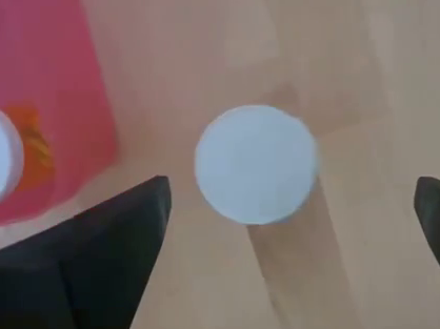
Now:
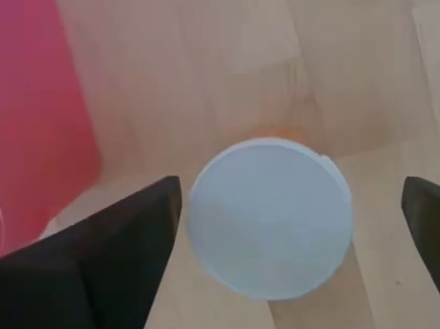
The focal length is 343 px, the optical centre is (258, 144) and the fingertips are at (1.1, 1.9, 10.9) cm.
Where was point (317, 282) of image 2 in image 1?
[289, 209]
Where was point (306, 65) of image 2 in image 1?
[284, 62]
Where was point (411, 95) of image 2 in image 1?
[367, 84]
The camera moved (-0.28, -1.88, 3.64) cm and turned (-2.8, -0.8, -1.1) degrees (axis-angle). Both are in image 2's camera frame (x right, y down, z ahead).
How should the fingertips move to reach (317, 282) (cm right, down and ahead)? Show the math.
Match in image 1: (289, 209)
Lens distortion: small
Without the rotation = (289, 209) rotated by (2.8, 0.8, 1.1) degrees = (292, 192)
Parallax in y = 192 − 282 = -90 px
Pixels from centre = 192 − 144 = 48 px
Depth = (focal length × move down − pixels from centre × move ahead) / parallax = (343 × (-1.88) − 48 × 3.64) / (-90) = (-644.84 − 174.72) / (-90) = -819.56 / (-90) = 9.1 cm
Right of the camera = (x − centre x) × depth / focal length = (317 − 258) × 9.1 / 343 = 1.6 cm
Down from the camera = (y − centre y) × depth / focal length = (282 − 144) × 9.1 / 343 = 3.7 cm
Offset = (right, down, depth) − fingertips = (1.6, 3.7, 9.1) − (1.1, 1.9, 10.9) = (0.5, 1.8, -1.8) cm
Would the fingertips close on that exact spot? maybe
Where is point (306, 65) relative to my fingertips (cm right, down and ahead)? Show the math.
Match in image 1: (284, 62)
Lens distortion: small
Without the rotation = (284, 62) rotated by (2.8, 0.8, 1.1) degrees = (291, 45)
Parallax in y = 45 − 65 = -20 px
Pixels from centre = 45 − 144 = -99 px
Depth = (focal length × move down − pixels from centre × move ahead) / parallax = (343 × (-1.88) − (-99) × 3.64) / (-20) = (-644.84 − (-360.36)) / (-20) = -284.48 / (-20) = 14.2 cm
Right of the camera = (x − centre x) × depth / focal length = (306 − 258) × 14.2 / 343 = 2.0 cm
Down from the camera = (y − centre y) × depth / focal length = (65 − 144) × 14.2 / 343 = -3.3 cm
Offset = (right, down, depth) − fingertips = (2.0, -3.3, 14.2) − (1.1, 1.9, 10.9) = (0.9, -5.2, 3.3) cm
Would the fingertips close on that exact spot? no
